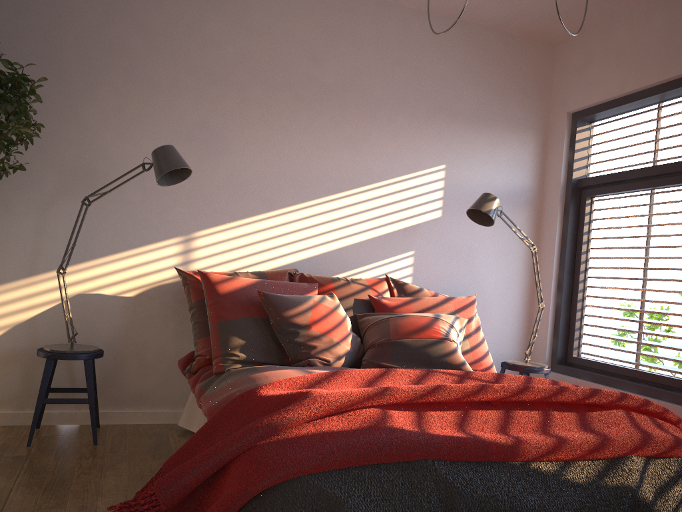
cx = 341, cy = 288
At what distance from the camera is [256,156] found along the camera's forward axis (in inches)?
150

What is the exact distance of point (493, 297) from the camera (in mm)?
4470

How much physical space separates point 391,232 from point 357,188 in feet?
1.30

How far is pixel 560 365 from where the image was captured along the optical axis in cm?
435

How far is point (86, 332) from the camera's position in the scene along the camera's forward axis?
3.51m

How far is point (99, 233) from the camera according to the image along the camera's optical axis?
3.51 m

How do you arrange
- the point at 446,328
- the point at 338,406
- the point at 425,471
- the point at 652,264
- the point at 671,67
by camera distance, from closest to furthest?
the point at 425,471 → the point at 338,406 → the point at 446,328 → the point at 671,67 → the point at 652,264

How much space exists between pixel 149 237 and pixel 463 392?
2.31 m

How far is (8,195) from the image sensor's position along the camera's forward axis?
3339 mm

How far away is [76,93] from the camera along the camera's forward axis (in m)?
3.43

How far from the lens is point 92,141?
347 centimetres

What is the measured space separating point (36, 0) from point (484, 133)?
3015 mm

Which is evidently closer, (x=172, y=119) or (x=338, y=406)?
(x=338, y=406)

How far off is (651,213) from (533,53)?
5.13 ft

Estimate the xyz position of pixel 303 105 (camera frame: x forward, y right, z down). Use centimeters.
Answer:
(390, -25, -121)

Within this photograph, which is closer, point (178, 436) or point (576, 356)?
point (178, 436)

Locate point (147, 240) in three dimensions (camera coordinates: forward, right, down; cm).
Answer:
(360, -118, -29)

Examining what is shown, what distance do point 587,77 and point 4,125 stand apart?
12.2 feet

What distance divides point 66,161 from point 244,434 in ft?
7.85

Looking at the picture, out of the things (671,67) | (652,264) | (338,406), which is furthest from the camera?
(652,264)

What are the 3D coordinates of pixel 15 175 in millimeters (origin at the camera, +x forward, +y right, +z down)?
(3345, -1845, -639)

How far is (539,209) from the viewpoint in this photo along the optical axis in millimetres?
4579

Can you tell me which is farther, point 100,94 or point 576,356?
point 576,356
